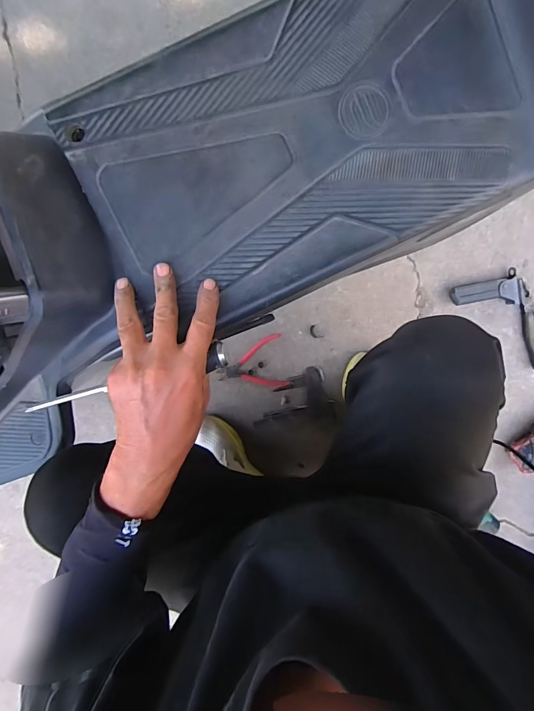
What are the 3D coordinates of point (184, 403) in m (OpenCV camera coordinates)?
(-0.068, 0.039, 0.303)

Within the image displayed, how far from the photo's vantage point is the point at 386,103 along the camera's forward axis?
33.8 cm

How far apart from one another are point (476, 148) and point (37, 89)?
750 mm

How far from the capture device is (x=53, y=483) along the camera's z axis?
400mm

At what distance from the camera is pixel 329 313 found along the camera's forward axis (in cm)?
73.7

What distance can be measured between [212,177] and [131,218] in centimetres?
8.3

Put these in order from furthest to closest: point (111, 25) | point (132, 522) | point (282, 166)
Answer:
point (111, 25) > point (282, 166) > point (132, 522)

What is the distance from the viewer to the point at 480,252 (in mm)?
733

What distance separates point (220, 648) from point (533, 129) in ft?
1.64

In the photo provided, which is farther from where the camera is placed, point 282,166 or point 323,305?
point 323,305

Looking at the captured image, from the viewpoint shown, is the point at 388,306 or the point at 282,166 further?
the point at 388,306

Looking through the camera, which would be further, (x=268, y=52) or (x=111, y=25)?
(x=111, y=25)

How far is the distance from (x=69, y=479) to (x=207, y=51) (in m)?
0.45

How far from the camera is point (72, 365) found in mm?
412

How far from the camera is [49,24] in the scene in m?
0.66

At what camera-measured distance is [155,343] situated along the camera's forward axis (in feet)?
1.01

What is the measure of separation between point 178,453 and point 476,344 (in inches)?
11.42

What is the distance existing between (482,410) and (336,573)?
0.22 meters

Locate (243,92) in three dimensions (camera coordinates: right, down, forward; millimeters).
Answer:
(-21, -237, 330)

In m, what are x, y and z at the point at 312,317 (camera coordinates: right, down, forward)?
(0.091, -0.076, 0.730)

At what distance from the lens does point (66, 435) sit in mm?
463

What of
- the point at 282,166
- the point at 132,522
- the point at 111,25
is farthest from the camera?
the point at 111,25

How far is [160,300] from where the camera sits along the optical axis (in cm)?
32.2
